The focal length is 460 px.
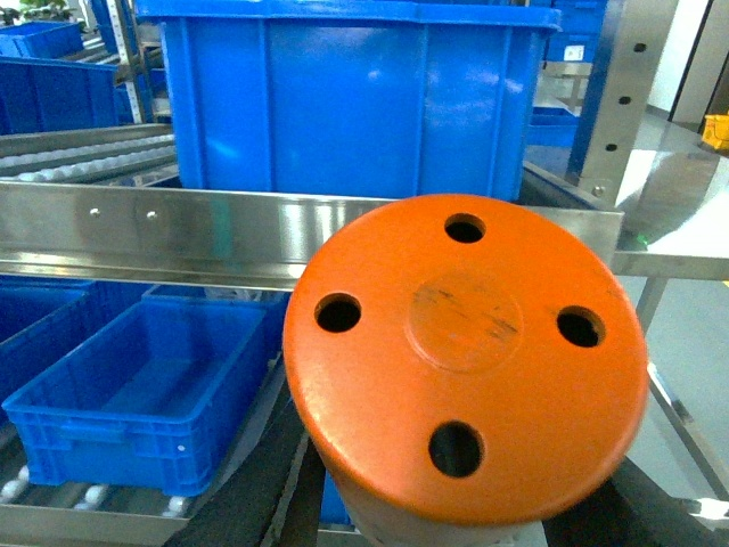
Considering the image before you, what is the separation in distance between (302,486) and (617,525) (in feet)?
0.161

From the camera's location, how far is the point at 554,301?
0.212 ft

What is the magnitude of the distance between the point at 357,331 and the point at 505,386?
0.072 ft

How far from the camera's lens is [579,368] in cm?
6.4

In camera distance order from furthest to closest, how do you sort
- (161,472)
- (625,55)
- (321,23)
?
(161,472) → (625,55) → (321,23)

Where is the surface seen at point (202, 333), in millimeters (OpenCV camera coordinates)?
(-408, 118, 1093)

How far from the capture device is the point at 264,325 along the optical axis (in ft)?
3.499

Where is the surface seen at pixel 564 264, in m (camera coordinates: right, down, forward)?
(0.028, -0.003, 0.066)

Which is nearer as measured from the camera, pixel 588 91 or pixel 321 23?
pixel 321 23

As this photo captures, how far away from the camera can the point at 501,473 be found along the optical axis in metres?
0.064

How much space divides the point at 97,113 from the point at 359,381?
4.548 feet

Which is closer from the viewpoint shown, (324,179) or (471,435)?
(471,435)

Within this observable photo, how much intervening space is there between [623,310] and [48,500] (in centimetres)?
97.6

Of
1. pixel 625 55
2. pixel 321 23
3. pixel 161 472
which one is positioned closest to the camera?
pixel 321 23

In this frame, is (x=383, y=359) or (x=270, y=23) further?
(x=270, y=23)

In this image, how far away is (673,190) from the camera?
0.899 m

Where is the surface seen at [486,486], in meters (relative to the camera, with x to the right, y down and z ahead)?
(0.016, 0.028, 0.063)

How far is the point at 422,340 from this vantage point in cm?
6.4

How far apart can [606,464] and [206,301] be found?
43.66 inches

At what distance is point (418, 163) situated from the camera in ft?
1.325

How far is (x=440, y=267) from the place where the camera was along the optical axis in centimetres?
6.6

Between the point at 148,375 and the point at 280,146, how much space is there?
0.854 metres

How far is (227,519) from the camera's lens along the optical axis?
0.211ft
